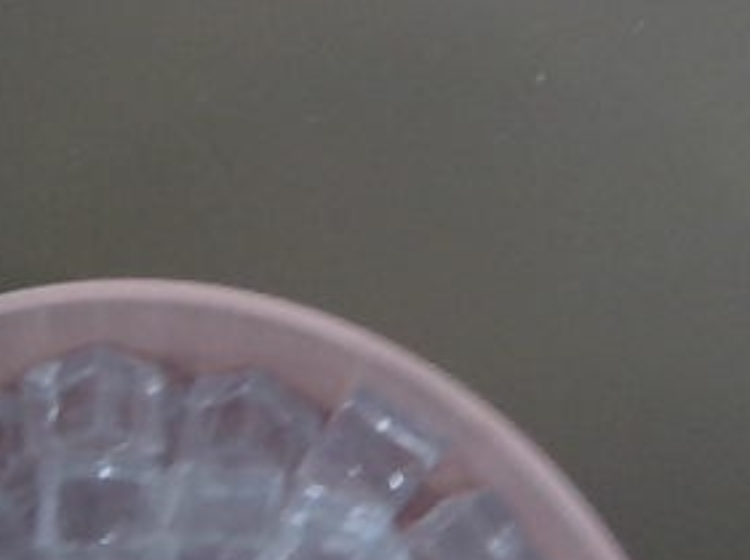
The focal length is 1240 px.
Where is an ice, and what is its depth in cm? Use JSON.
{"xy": [372, 457], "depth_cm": 24.9}
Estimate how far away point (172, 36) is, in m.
0.337
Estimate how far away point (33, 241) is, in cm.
32.4
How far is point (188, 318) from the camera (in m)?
0.245
